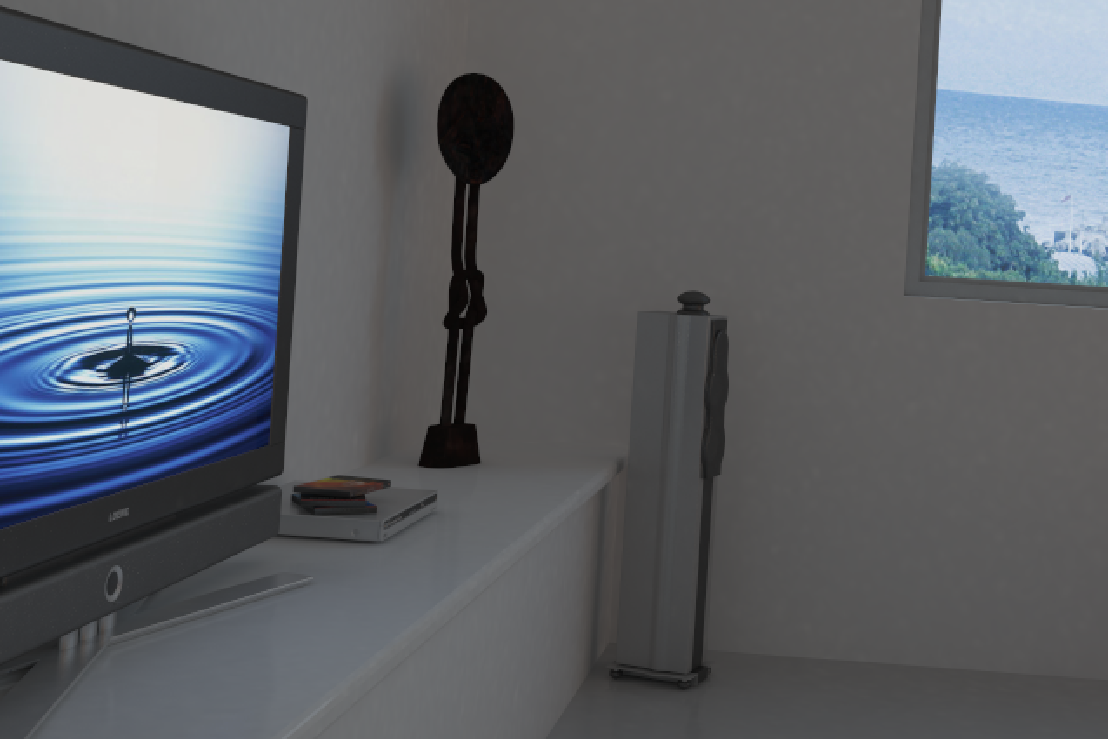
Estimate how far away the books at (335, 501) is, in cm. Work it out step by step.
Opposite edges: (295, 501), (369, 501)
Actual size ≈ 16.1 cm
Size in pixels = 369 − 295 = 74 px
Focal length ≈ 1540 px
Depth = focal length × actual size / size in pixels = 1540 × 16.1 / 74 = 335.1 cm
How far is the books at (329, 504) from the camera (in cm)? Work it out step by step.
Opposite edges: (293, 504), (377, 506)
Actual size ≈ 18.3 cm
Size in pixels = √((377 − 293)² + (506 − 504)²) = 84 px
Depth = focal length × actual size / size in pixels = 1540 × 18.3 / 84 = 335.5 cm
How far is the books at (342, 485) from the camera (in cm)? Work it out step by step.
Opposite edges: (293, 487), (390, 487)
Actual size ≈ 21.5 cm
Size in pixels = 390 − 293 = 97 px
Depth = focal length × actual size / size in pixels = 1540 × 21.5 / 97 = 341.3 cm
